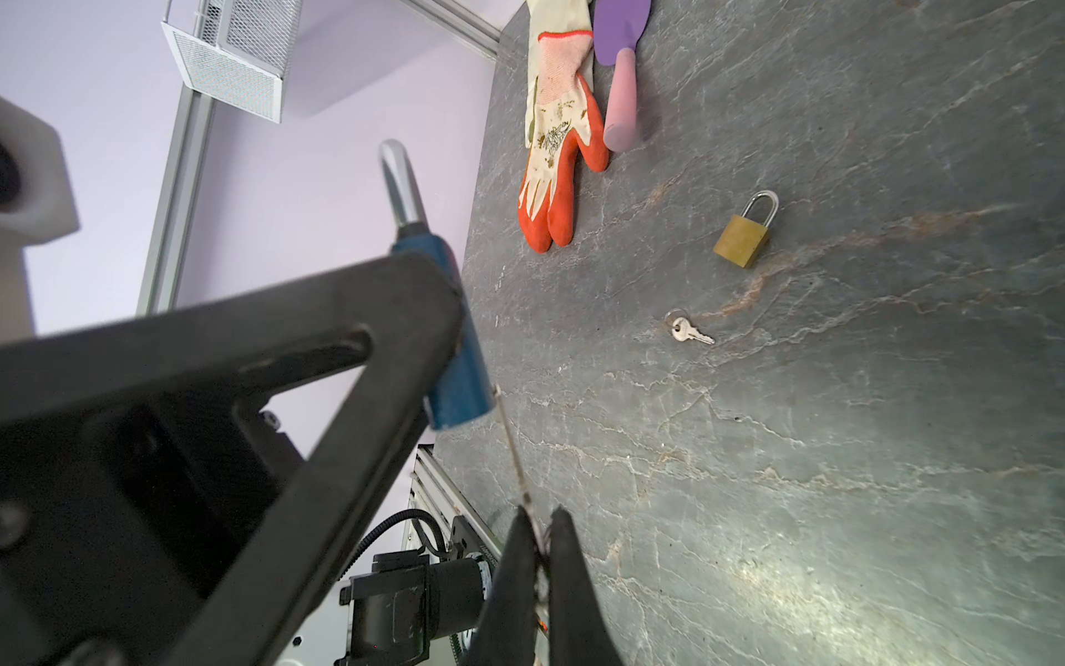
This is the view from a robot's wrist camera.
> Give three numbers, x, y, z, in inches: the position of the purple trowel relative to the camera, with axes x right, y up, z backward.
(3.1, 10.6, -14.2)
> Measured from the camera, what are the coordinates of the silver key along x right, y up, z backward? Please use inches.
(4.0, -0.3, -10.1)
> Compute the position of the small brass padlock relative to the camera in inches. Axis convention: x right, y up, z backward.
(4.8, 1.9, -8.8)
